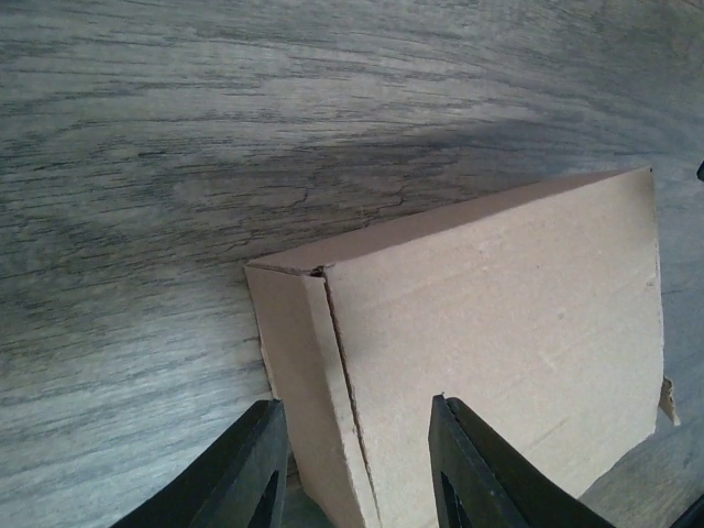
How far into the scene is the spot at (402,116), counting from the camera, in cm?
around 18.3 cm
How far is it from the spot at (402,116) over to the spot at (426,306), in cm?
around 9.4 cm
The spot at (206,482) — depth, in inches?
around 2.3 in
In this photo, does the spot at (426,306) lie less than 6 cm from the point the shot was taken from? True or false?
false
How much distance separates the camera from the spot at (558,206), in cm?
around 15.8 cm
